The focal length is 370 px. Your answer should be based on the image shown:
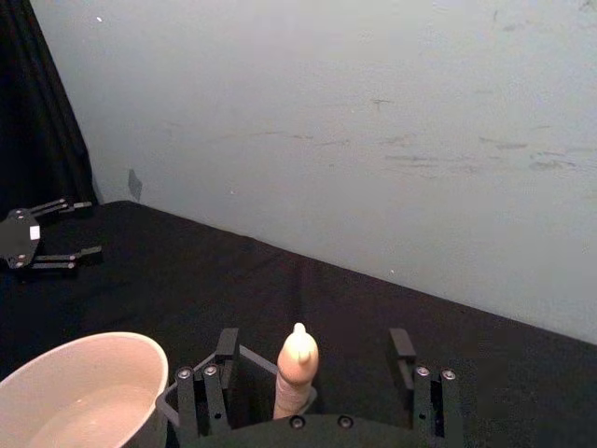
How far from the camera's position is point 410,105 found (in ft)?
1.215

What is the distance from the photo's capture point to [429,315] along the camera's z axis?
39.5 centimetres

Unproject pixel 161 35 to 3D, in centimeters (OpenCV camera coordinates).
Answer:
(-21.1, -29.5, 57.1)

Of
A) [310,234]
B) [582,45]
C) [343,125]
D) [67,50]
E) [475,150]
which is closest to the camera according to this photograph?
[582,45]

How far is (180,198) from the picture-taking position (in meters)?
0.718

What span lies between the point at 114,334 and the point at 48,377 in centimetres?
5.6

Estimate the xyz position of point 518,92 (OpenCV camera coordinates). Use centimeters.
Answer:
(18.8, -11.2, 31.0)

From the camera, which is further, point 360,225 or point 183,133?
point 183,133

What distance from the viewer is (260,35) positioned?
45.4 centimetres

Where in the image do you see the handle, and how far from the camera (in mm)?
(298,367), 145 mm

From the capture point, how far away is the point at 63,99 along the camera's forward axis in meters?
0.858

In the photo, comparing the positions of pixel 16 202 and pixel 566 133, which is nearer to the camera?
pixel 566 133

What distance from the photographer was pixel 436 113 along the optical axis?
358mm

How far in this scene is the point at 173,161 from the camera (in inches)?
27.05

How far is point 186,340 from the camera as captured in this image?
397mm

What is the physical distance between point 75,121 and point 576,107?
3.200 ft

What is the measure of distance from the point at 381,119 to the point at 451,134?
0.076 metres

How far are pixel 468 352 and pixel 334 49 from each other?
33.9cm
